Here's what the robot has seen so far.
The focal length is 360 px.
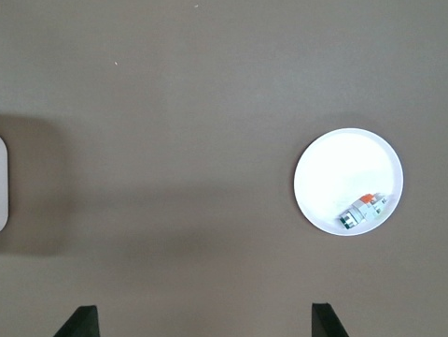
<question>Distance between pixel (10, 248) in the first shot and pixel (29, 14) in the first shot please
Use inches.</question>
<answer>about 16.6 inches</answer>
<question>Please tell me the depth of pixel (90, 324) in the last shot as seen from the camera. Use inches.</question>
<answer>about 5.5 inches</answer>
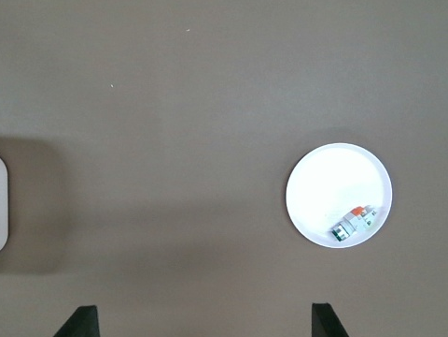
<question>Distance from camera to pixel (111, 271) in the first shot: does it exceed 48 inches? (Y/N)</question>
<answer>N</answer>
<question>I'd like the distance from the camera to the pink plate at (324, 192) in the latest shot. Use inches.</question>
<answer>about 25.1 inches</answer>
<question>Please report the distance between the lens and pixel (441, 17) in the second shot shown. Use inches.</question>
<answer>about 24.3 inches</answer>
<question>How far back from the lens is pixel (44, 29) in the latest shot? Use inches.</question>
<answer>about 25.7 inches</answer>
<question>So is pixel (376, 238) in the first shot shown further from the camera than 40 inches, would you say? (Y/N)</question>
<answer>N</answer>
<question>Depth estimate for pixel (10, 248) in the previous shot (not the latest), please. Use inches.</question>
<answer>about 26.5 inches</answer>
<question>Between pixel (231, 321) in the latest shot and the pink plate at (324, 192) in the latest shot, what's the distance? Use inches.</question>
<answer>about 11.7 inches</answer>
